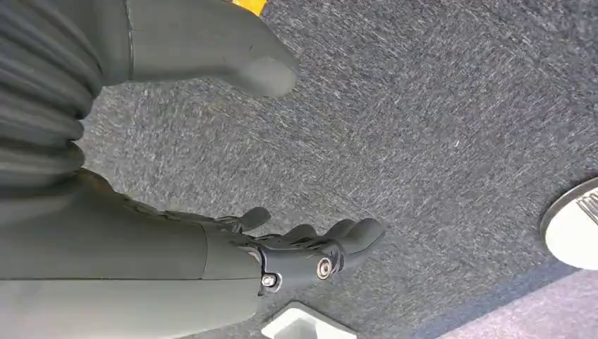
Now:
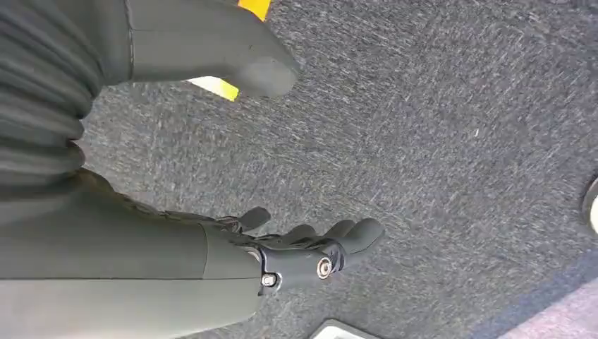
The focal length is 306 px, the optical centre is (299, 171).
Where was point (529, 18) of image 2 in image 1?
[522, 41]
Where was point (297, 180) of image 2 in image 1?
[279, 166]
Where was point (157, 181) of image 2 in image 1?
[137, 150]
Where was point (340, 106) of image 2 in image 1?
[331, 100]
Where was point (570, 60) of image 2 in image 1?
[552, 87]
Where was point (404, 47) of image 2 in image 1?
[401, 51]
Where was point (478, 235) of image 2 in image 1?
[444, 239]
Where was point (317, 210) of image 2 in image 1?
[295, 198]
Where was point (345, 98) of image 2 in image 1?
[336, 93]
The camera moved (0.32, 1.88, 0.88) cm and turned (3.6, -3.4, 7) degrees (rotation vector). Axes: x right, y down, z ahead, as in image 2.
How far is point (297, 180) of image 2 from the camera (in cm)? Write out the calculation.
Match in image 1: (279, 166)
Lens distortion: small
With the camera's turn undone = (279, 166) rotated by (-3.6, 3.4, -7) degrees = (298, 187)
Shift in y = 187 - 180 = 7 px, too small to triangulate
Estimated depth ≈ 79.0 cm
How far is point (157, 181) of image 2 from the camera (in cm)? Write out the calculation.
Match in image 1: (137, 150)
Lens distortion: small
With the camera's turn undone = (137, 150) rotated by (-3.6, 3.4, -7) degrees = (159, 188)
Shift in y = 188 - 181 = 7 px, too small to triangulate
Estimated depth ≈ 84.3 cm
